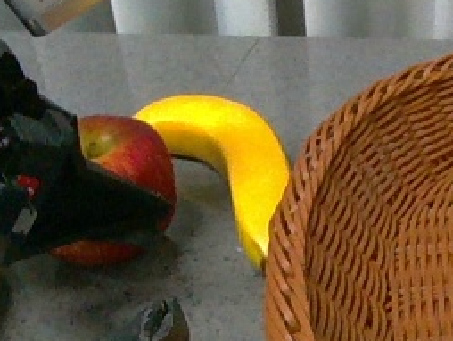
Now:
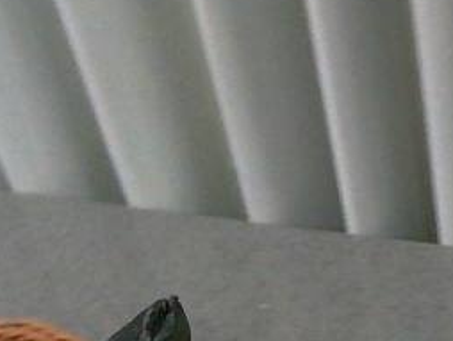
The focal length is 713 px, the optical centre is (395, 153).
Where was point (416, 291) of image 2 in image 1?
[84, 55]
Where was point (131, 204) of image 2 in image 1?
out of view
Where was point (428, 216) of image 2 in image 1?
[105, 11]
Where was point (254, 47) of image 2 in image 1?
out of view
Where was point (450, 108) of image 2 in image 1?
out of view
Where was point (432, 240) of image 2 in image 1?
[110, 35]
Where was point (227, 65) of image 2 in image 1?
out of view
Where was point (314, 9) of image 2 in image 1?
out of view
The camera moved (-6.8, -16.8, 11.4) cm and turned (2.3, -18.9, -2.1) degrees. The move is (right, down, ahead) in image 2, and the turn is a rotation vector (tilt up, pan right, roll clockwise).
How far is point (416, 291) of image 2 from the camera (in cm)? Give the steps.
Match in image 1: (84, 55)
Lens distortion: small
Without the rotation = (84, 55) rotated by (-2.3, 18.9, 2.1) degrees = (340, 85)
Disparity in y = 85 - 291 = -206 px
Pixels from centre = 85 - 153 = -68 px
Depth = (focal length · move down - pixels from centre · move ahead) / disparity = (713 · (-16.8) - (-68) · 11.4) / (-206) = (-11978.4 - (-775.2)) / (-206) = -11203.2 / (-206) = 54.4 cm
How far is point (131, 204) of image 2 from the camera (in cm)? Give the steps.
Match in image 1: out of view, so can't triangulate
Depth ≈ 69.8 cm
